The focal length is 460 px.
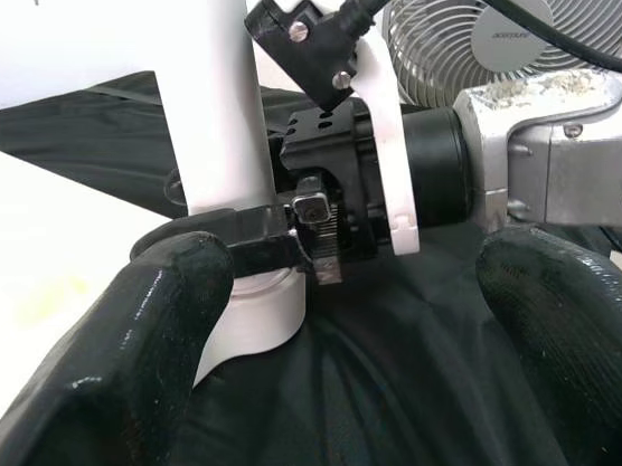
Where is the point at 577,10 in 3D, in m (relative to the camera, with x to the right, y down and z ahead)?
(0.258, -0.215, 0.427)

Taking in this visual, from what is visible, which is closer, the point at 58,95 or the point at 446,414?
the point at 446,414

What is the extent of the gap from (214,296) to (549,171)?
121mm

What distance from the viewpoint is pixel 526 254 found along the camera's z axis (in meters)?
0.081

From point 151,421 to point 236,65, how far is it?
0.134 m

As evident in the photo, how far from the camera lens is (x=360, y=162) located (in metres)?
0.162

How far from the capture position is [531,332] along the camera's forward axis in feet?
0.261

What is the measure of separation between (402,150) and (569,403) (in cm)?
9.8

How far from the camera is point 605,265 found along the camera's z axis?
0.227 ft

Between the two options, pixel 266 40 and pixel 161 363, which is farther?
pixel 266 40

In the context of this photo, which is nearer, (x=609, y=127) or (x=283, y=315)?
(x=609, y=127)

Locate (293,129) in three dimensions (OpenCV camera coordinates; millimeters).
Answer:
(-7, -40, 174)

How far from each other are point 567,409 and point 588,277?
0.82 inches

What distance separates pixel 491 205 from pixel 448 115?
3.6 cm

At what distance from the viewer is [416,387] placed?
0.616 ft

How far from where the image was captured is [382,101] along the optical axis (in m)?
0.144

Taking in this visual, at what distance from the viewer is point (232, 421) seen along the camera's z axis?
0.185m

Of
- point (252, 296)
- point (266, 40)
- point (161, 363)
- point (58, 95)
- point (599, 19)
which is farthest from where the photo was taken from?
point (58, 95)

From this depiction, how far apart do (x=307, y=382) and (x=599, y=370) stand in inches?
5.69

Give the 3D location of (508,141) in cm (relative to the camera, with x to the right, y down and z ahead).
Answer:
(6.7, -3.1, 15.1)

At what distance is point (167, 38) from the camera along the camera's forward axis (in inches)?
6.17

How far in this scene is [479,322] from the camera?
21.3cm

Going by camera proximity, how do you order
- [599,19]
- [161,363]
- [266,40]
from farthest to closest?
[599,19]
[266,40]
[161,363]
